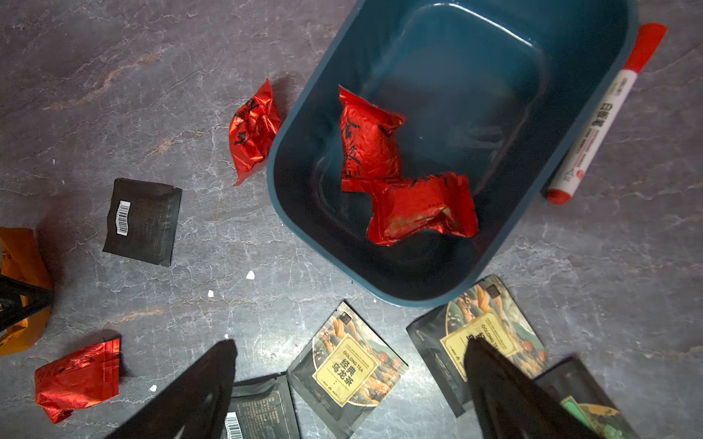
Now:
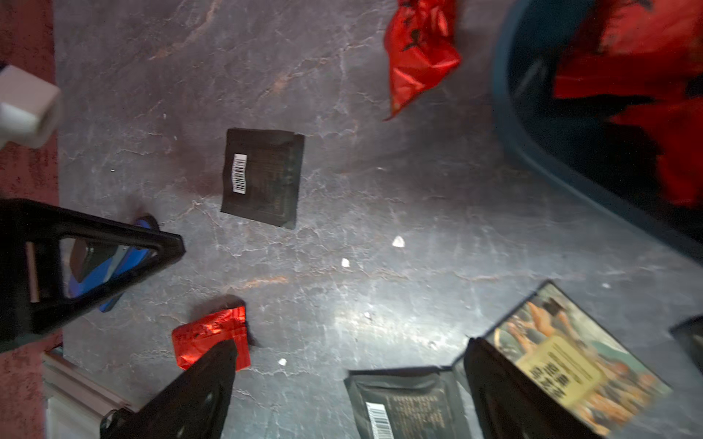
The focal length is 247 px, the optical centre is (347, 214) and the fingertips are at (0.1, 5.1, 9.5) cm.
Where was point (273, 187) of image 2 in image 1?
[152, 231]
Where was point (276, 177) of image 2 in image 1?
[155, 223]
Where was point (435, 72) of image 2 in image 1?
[251, 162]
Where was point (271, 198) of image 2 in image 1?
[150, 240]
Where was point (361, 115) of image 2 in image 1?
[226, 178]
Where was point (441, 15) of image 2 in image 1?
[268, 121]
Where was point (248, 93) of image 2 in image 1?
[136, 150]
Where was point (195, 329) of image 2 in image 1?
[61, 364]
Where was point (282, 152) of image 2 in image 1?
[161, 202]
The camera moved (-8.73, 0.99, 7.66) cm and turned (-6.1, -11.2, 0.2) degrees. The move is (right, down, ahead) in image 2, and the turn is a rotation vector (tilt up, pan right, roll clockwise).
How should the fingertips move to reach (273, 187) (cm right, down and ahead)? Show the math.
In image 1: (152, 231)
Lens distortion: small
Without the rotation = (152, 231) rotated by (6.1, 11.2, -0.2) degrees = (221, 205)
Shift in x = 221 − 273 = -52 px
Pixels from centre = 221 − 347 = -126 px
Depth = (focal length × move right − pixels from centre × move ahead) / shift = (247 × (-8.73) − (-126) × 7.66) / (-52) = (-2156.31 − (-965.16)) / (-52) = -1191.15 / (-52) = 22.9 cm
Right of the camera = (x − centre x) × depth / focal length = (273 − 347) × 22.9 / 247 = -6.9 cm
Down from the camera = (y − centre y) × depth / focal length = (187 − 214) × 22.9 / 247 = -2.5 cm
Offset = (right, down, depth) − fingertips = (-6.9, -2.5, 22.9) − (0.1, 5.1, 9.5) = (-7.0, -7.6, 13.4) cm
Between the fingers? no
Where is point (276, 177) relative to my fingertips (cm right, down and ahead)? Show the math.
In image 1: (155, 223)
Lens distortion: small
Without the rotation = (155, 223) rotated by (6.1, 11.2, -0.2) degrees = (223, 198)
Shift in x = 223 − 276 = -53 px
Pixels from centre = 223 − 347 = -124 px
Depth = (focal length × move right − pixels from centre × move ahead) / shift = (247 × (-8.73) − (-124) × 7.66) / (-53) = (-2156.31 − (-949.84)) / (-53) = -1206.47 / (-53) = 22.8 cm
Right of the camera ≈ -6.5 cm
Down from the camera ≈ -3.1 cm
Offset = (right, down, depth) − fingertips = (-6.5, -3.1, 22.8) − (0.1, 5.1, 9.5) = (-6.6, -8.2, 13.3) cm
Between the fingers? no
